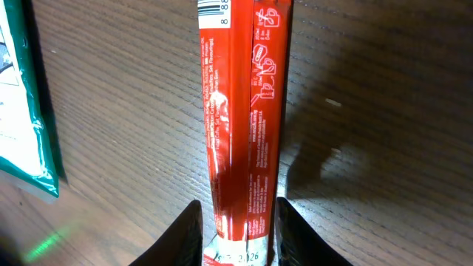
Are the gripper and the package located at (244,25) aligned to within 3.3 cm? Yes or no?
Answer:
no
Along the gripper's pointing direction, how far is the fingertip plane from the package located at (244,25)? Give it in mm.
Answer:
About 6 mm.
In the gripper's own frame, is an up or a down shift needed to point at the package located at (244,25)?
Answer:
Up.
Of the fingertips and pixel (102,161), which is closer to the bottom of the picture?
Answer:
The fingertips.
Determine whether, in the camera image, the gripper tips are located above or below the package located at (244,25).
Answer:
Below.
